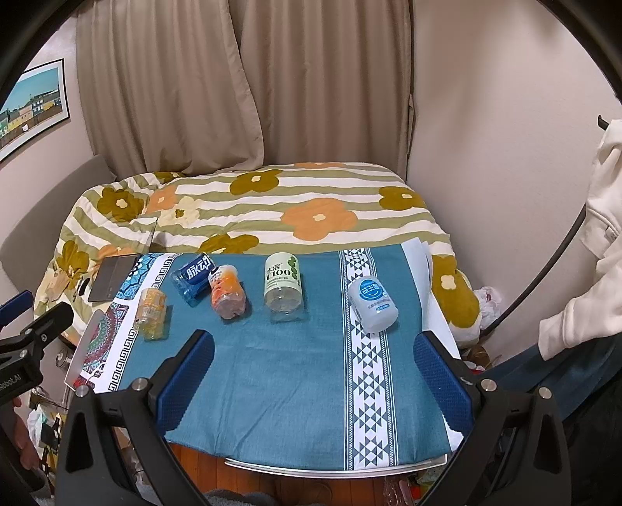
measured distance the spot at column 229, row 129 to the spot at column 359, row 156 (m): 0.8
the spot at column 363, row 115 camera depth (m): 1.2
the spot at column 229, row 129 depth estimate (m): 1.2
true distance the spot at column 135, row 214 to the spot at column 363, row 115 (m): 1.5
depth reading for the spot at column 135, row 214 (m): 1.1
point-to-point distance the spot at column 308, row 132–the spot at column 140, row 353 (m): 1.4
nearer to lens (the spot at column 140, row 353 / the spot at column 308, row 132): spot at column 140, row 353
